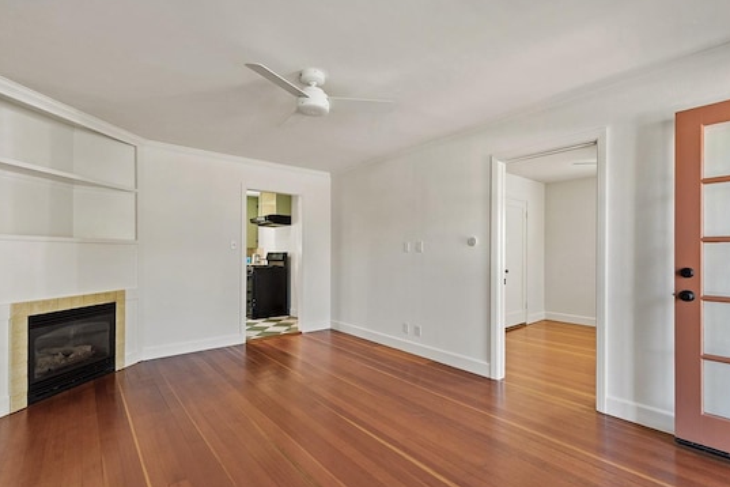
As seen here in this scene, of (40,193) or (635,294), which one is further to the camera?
(40,193)

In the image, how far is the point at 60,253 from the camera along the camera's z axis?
3.39 metres

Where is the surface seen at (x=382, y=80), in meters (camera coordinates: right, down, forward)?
(0.13, -1.18, 2.64)

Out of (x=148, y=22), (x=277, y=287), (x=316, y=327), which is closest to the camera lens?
(x=148, y=22)

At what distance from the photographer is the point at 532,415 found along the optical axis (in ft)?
8.80

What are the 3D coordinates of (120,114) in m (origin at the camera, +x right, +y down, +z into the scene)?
(-2.25, -1.18, 3.45)

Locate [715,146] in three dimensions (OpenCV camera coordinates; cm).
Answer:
(223, -62, 222)

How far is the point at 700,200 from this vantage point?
2.19m

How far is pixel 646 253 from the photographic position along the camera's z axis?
8.18ft

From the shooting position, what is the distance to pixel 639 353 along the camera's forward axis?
2506 millimetres

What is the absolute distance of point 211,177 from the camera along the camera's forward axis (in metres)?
4.72

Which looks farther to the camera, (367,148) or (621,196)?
(367,148)

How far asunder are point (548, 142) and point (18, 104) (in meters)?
4.46

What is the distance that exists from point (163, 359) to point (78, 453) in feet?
6.68

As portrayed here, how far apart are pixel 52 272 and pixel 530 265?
6.31m

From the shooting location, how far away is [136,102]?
316cm

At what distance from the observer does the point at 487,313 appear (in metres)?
3.55

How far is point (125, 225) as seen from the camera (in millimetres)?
4149

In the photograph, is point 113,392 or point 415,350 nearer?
point 113,392

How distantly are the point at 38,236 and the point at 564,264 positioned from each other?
7.04 metres

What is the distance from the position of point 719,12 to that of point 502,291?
7.87 ft

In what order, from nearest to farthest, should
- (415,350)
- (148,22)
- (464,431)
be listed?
(148,22) < (464,431) < (415,350)

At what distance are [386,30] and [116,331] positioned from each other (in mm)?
3933
